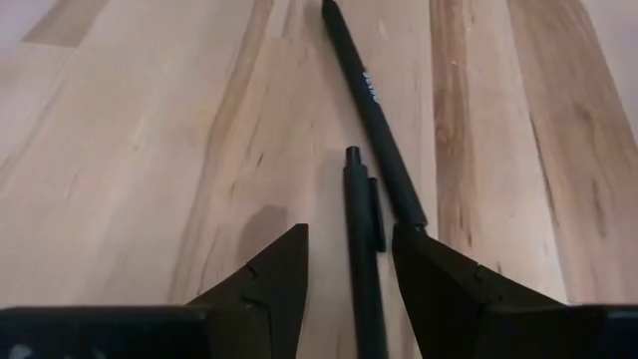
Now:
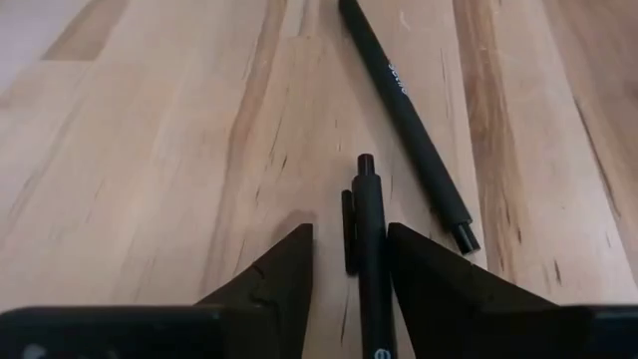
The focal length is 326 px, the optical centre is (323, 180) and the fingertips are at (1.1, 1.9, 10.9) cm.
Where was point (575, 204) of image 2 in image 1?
[521, 213]
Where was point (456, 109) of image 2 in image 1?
[423, 119]
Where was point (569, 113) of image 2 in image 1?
[524, 129]
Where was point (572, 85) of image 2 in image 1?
[530, 103]
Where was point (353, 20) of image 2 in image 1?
[334, 27]
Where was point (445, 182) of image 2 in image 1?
[406, 187]
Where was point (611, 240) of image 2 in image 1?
[548, 245]
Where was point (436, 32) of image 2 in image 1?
[411, 44]
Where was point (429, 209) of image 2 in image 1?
[390, 211]
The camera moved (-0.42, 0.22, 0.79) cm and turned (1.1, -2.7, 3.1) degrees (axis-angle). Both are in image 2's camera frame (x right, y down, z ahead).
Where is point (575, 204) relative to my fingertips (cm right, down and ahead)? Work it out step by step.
Same point in image 1: (521, 213)
Lens distortion: small
Without the rotation = (521, 213) rotated by (-1.1, 2.7, -3.1) degrees = (545, 209)
Parallax in x = 545 - 575 = -30 px
Pixels from centre = 545 - 323 = 222 px
Depth = (focal length * move right - pixels from centre * move ahead) / parallax = (326 * (-0.42) - 222 * 0.79) / (-30) = (-136.92 - 175.38) / (-30) = -312.3 / (-30) = 10.4 cm
Right of the camera: about 8.2 cm
Down from the camera: about 0.8 cm
From the fingertips = (right, down, depth) - fingertips = (8.2, 0.8, 10.4) - (1.1, 1.9, 10.9) = (7.1, -1.1, -0.5) cm
Between the fingers? no
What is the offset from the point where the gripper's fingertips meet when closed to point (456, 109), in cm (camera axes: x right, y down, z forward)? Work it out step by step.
Same point in image 1: (423, 119)
Lens distortion: small
Without the rotation = (423, 119) rotated by (-1.1, 2.7, -3.1) degrees = (436, 119)
Parallax in x = 436 - 456 = -20 px
Pixels from centre = 436 - 323 = 113 px
Depth = (focal length * move right - pixels from centre * move ahead) / parallax = (326 * (-0.42) - 113 * 0.79) / (-20) = (-136.92 - 89.27) / (-20) = -226.19 / (-20) = 11.3 cm
Right of the camera = (x - centre x) * depth / focal length = (456 - 323) * 11.3 / 326 = 4.6 cm
Down from the camera = (y - centre y) * depth / focal length = (109 - 180) * 11.3 / 326 = -2.5 cm
From the fingertips = (right, down, depth) - fingertips = (4.6, -2.5, 11.3) - (1.1, 1.9, 10.9) = (3.5, -4.4, 0.4) cm
Between the fingers? no
